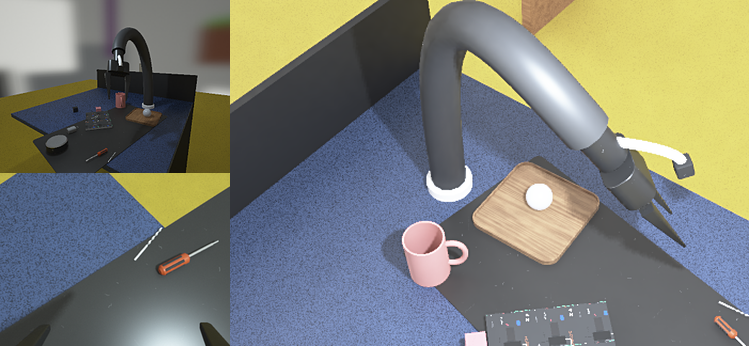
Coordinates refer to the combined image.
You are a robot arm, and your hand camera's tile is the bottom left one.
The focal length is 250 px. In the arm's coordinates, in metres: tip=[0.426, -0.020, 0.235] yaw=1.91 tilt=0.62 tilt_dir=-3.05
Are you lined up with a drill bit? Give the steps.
Drill bit: pixel (146, 245)
Where the gripper would land, going straight down: (110, 330)
Gap right in the picture ≈ 0.044 m
Gap up in the picture ≈ 0.107 m
Picture right, in the arm's axes = (cos(yaw), sin(yaw)) = (cos(1.91), sin(1.91)) = (-0.333, 0.943)
Picture up, in the arm's axes = (-sin(yaw), cos(yaw)) = (-0.943, -0.333)
Move = gap right * picture right + gap up * picture up = 0.044 * (-0.333, 0.943) + 0.107 * (-0.943, -0.333) = (-0.116, 0.006) m
Goal = tip + move = (0.426, -0.020) + (-0.116, 0.006) = (0.310, -0.014) m
Length of the move = sqrt((-0.116)^2 + 0.006^2) = 0.116 m
Lined up (within 0.02 m)? 0.116 >= 0.02, so no
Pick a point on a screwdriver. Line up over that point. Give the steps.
Screwdriver: pixel (179, 261)
Where the gripper would land, going straight down: (110, 330)
Gap right in the picture ≈ 0.084 m
Gap up in the picture ≈ 0.084 m
Picture right, in the arm's axes = (cos(yaw), sin(yaw)) = (cos(1.91), sin(1.91)) = (-0.333, 0.943)
Picture up, in the arm's axes = (-sin(yaw), cos(yaw)) = (-0.943, -0.333)
Move = gap right * picture right + gap up * picture up = 0.084 * (-0.333, 0.943) + 0.084 * (-0.943, -0.333) = (-0.107, 0.051) m
Goal = tip + move = (0.426, -0.020) + (-0.107, 0.051) = (0.319, 0.031) m
Length of the move = sqrt((-0.107)^2 + 0.051^2) = 0.119 m
Already lined up (within 0.02 m)? 0.119 >= 0.02, so no
